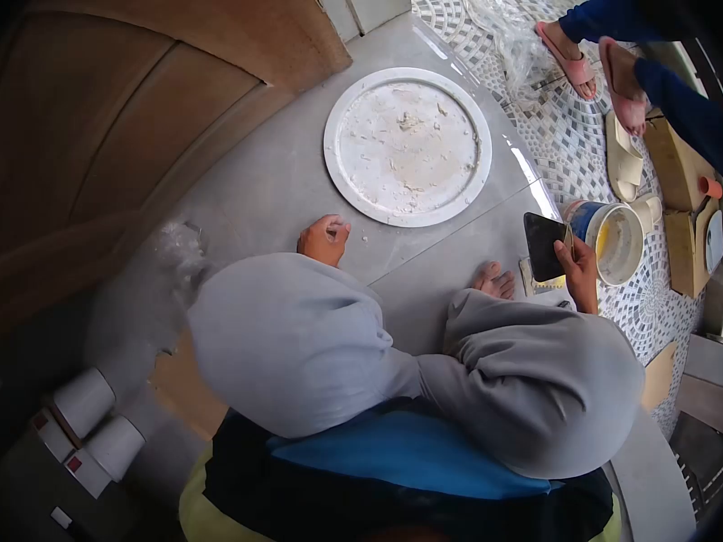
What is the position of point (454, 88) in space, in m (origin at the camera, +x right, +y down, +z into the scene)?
(0.168, -0.324, 0.394)

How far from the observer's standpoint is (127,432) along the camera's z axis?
1.148 meters

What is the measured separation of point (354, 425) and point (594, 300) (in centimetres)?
39.5

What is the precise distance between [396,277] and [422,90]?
1.196 feet

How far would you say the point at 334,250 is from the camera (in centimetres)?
46.1

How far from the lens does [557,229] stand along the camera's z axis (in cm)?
35.7

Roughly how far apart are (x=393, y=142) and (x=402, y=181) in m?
0.073

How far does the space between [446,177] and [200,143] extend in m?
0.451

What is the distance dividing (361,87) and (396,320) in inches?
17.97

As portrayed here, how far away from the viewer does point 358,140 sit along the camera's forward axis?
46.4 cm

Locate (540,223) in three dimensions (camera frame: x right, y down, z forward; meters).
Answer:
(0.293, -0.080, 0.381)

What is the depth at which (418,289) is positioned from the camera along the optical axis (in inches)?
21.29

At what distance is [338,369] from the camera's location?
0.188 metres

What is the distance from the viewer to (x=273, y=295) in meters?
0.160

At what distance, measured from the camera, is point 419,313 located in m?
0.546

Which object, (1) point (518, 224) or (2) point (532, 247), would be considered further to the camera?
(1) point (518, 224)

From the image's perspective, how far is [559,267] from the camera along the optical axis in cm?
36.7

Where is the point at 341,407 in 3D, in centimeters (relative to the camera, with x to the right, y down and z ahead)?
(-1.5, 11.3, 21.1)

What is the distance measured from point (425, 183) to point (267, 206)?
1.032 feet
